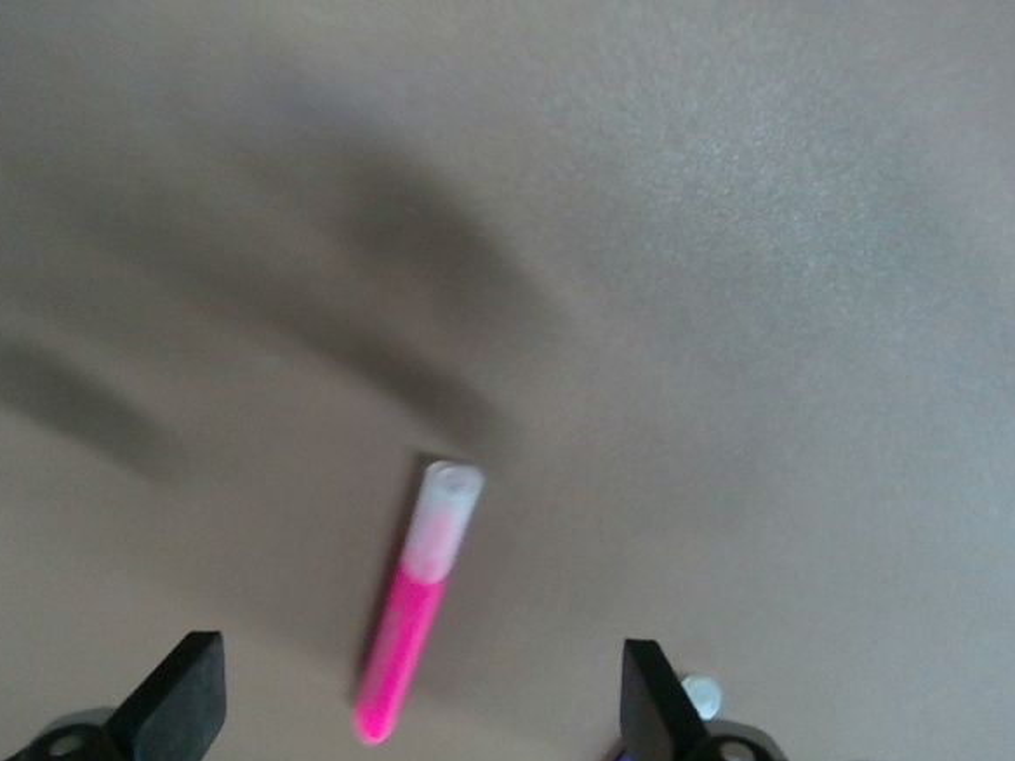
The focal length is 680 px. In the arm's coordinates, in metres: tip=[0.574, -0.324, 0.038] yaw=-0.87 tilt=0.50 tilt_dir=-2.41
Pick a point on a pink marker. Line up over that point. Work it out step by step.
Pink marker: pixel (451, 485)
Where the gripper would land: (426, 558)
Offset right in the picture: about 0.008 m
Offset up in the picture: about 0.025 m
Picture right, in the arm's axes = (cos(yaw), sin(yaw)) = (cos(-0.87), sin(-0.87)) = (0.645, -0.764)
Picture up, in the arm's axes = (-sin(yaw), cos(yaw)) = (0.764, 0.645)
Move = offset right * picture right + offset up * picture up = 0.008 * (0.645, -0.764) + 0.025 * (0.764, 0.645) = (0.024, 0.010) m
Goal = tip + move = (0.574, -0.324) + (0.024, 0.010) = (0.598, -0.314) m
Distance to move = sqrt(0.024^2 + 0.010^2) = 0.026 m
Lined up before moving (within 0.02 m)? 0.026 >= 0.02, so no
